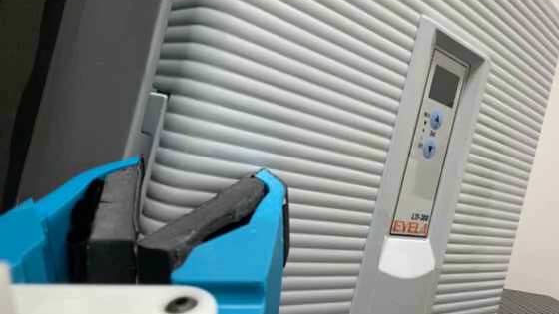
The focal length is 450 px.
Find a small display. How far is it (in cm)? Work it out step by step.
Position in the image: (444, 83)
Edge pixels: (440, 102), (448, 71)
Apparent size = sqrt((448 - 440)^2 + (102 - 71)^2) = 32 px
Actual size ≈ 2.0 cm
Depth = focal length * actual size / apparent size = 450 * 2.0 / 32 = 28.1 cm
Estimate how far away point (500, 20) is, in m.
0.302
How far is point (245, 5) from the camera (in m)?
0.185
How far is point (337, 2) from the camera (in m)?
0.212
